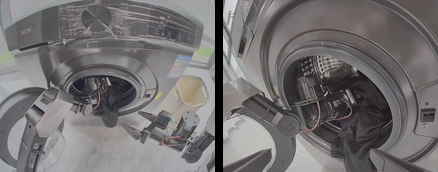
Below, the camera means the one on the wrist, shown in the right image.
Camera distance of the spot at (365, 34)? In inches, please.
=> around 4.7 inches
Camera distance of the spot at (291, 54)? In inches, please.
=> around 7.5 inches
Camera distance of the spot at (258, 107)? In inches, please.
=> around 7.7 inches
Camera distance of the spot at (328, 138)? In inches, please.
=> around 13.4 inches
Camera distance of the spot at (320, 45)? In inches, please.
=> around 6.0 inches
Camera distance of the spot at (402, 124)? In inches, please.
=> around 5.8 inches
